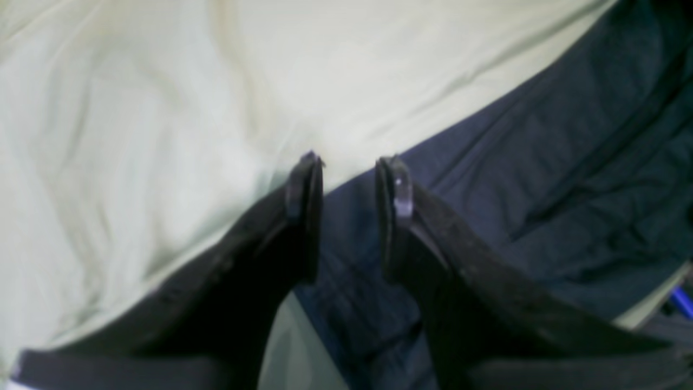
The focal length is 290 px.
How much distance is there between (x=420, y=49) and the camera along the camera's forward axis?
0.225 m

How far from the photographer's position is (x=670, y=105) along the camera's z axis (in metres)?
0.212

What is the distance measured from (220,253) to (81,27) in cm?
29.2

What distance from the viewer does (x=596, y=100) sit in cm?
21.4

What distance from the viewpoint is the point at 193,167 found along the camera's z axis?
0.711 feet

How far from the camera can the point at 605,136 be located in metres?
0.211

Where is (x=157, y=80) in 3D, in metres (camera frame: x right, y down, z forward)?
(-0.151, -0.091, 0.227)

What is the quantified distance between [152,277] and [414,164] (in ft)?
0.665

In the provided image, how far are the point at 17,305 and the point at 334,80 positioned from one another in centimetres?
28.3

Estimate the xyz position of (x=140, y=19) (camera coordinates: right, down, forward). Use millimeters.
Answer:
(-171, -144, 234)

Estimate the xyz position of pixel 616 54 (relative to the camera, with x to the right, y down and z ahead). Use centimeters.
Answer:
(19.9, -10.8, 21.8)

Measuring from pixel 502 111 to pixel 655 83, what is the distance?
0.117m

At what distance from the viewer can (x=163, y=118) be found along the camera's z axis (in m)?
0.223

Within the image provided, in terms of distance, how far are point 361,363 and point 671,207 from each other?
24.1 centimetres

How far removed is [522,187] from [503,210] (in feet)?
0.070

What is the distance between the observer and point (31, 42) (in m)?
0.234

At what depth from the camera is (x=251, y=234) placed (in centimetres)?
7.7

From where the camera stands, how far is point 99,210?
215mm
